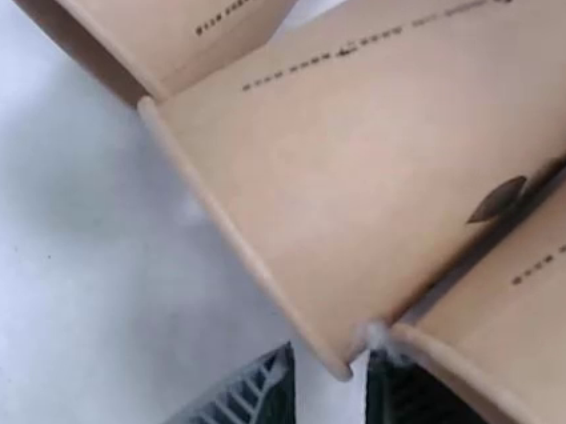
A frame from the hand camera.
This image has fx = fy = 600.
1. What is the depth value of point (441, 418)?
I'd estimate 100mm.
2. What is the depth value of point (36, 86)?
I'd estimate 208mm.
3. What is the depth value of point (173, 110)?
I'd estimate 110mm.
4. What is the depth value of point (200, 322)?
I'd estimate 171mm.
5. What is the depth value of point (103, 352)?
I'd estimate 178mm.
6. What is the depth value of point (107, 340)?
I'd estimate 178mm.
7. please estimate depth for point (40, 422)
About 178mm.
